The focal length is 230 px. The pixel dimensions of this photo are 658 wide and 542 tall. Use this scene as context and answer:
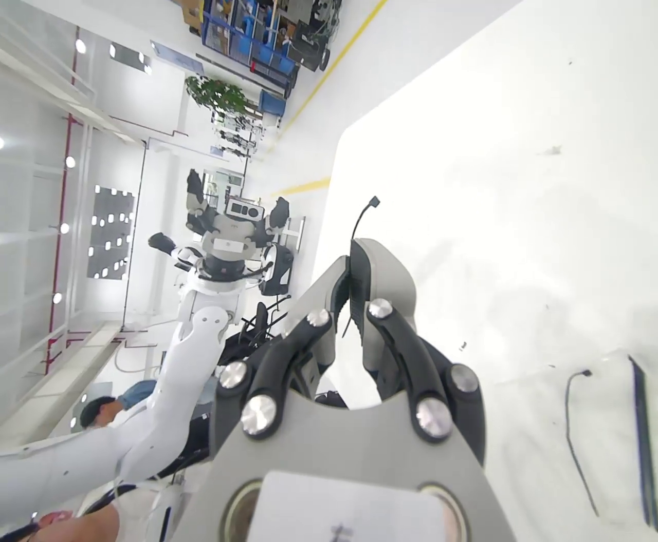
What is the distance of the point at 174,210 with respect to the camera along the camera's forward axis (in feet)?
19.324

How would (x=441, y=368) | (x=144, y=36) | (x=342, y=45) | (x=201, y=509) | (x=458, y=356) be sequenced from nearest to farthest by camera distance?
(x=201, y=509), (x=441, y=368), (x=458, y=356), (x=342, y=45), (x=144, y=36)

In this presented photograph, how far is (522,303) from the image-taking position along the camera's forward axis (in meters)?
0.208

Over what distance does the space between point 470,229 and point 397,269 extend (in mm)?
204

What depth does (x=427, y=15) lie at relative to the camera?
143.8 cm

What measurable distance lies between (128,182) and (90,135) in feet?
3.785

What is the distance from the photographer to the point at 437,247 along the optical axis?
301 millimetres

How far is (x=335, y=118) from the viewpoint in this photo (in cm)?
247.4

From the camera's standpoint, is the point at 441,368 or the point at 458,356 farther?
the point at 458,356

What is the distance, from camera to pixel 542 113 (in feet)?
0.717

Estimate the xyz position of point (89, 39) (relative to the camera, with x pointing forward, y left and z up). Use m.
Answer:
(4.503, 5.178, 4.279)

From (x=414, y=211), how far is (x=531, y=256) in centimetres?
16.9

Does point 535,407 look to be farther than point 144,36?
No

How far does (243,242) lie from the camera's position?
14.09 inches

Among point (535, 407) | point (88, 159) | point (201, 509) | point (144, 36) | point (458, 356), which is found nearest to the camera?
point (201, 509)

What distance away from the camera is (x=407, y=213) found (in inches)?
14.15

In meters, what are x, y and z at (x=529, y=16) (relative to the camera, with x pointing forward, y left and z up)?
(0.241, -0.191, 0.251)

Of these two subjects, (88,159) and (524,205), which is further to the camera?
(88,159)

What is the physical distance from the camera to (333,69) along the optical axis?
9.106 ft

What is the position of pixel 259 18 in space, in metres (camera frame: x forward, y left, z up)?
(3.342, 1.296, 3.428)

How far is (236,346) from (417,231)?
2392 mm

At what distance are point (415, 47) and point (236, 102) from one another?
13.930ft

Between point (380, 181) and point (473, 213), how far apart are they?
0.705 feet
